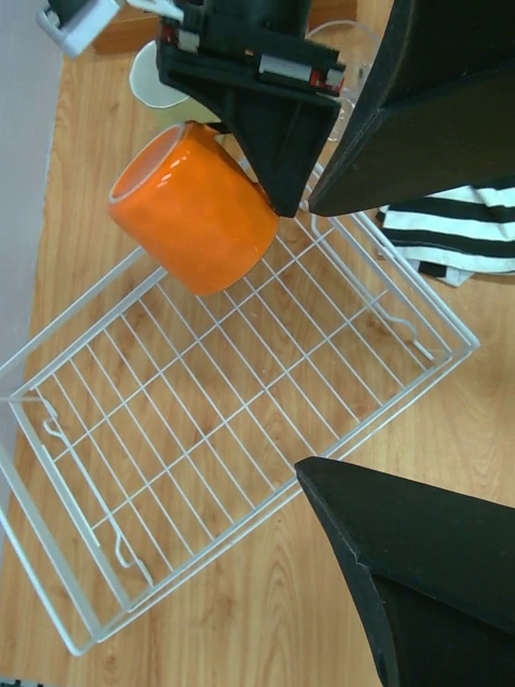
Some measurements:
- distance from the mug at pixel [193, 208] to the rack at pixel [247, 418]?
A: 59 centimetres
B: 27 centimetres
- B
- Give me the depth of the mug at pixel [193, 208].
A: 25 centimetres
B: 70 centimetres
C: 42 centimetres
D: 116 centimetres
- A
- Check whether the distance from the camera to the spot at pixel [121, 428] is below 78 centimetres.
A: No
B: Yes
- B
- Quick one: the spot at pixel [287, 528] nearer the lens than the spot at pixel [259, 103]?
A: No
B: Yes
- A
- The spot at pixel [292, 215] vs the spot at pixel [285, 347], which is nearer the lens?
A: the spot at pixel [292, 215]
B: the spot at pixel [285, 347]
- A
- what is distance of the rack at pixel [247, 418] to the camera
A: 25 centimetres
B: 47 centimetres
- B
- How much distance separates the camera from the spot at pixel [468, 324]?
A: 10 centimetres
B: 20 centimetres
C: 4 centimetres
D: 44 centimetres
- D
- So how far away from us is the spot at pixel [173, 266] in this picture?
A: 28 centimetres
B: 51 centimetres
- A
